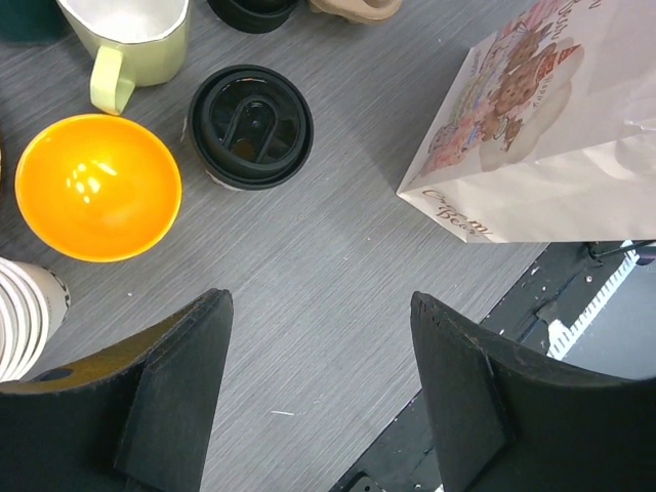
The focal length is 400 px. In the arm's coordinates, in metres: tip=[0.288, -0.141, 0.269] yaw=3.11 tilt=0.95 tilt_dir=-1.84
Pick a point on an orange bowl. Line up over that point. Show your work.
Orange bowl: pixel (98, 185)
Where the gripper would land: (241, 275)
Offset right in the image ~ -0.119 m
Offset up in the image ~ 0.076 m
Image right, in the arm's axes = (cos(yaw), sin(yaw)) = (cos(3.11), sin(3.11)) = (-1.000, 0.032)
Image up, in the arm's axes = (-sin(yaw), cos(yaw)) = (-0.032, -1.000)
Move = offset right * image right + offset up * image up = -0.119 * (-1.000, 0.032) + 0.076 * (-0.032, -1.000) = (0.117, -0.080) m
Goal = tip + move = (0.288, -0.141) + (0.117, -0.080) = (0.405, -0.221) m
Length of the move = sqrt(0.117**2 + (-0.080)**2) = 0.142 m
Lined up before moving (within 0.02 m)? 0.142 >= 0.02, so no
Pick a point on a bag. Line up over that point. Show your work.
Bag: pixel (536, 151)
Where the gripper would land: (241, 275)
Offset right in the image ~ 0.176 m
Offset up in the image ~ 0.090 m
Image right, in the arm's axes = (cos(yaw), sin(yaw)) = (cos(3.11), sin(3.11)) = (-1.000, 0.032)
Image up, in the arm's axes = (-sin(yaw), cos(yaw)) = (-0.032, -1.000)
Move = offset right * image right + offset up * image up = 0.176 * (-1.000, 0.032) + 0.090 * (-0.032, -1.000) = (-0.179, -0.084) m
Goal = tip + move = (0.288, -0.141) + (-0.179, -0.084) = (0.109, -0.225) m
Length of the move = sqrt((-0.179)**2 + (-0.084)**2) = 0.198 m
Lined up before moving (within 0.02 m)? 0.198 >= 0.02, so no
